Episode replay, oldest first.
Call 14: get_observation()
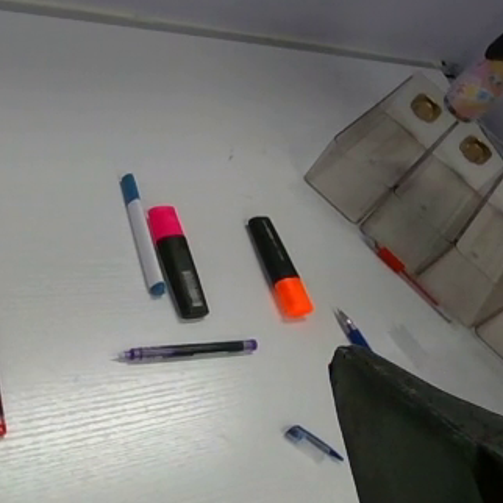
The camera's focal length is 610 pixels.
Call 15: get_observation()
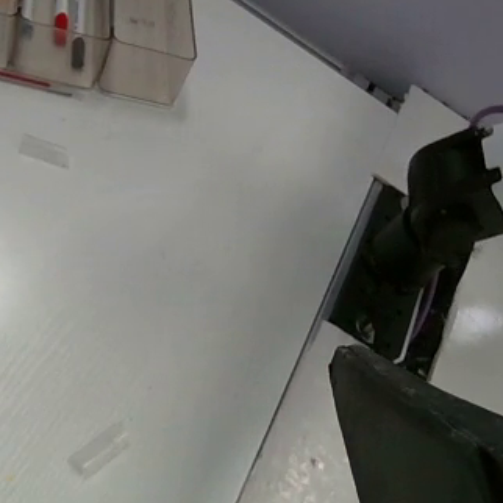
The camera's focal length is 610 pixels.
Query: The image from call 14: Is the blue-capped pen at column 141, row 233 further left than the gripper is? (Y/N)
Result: Y
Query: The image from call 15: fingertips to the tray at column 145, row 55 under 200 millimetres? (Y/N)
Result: N
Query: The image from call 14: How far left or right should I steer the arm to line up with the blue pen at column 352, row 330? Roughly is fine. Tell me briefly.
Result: 169 millimetres right or so.
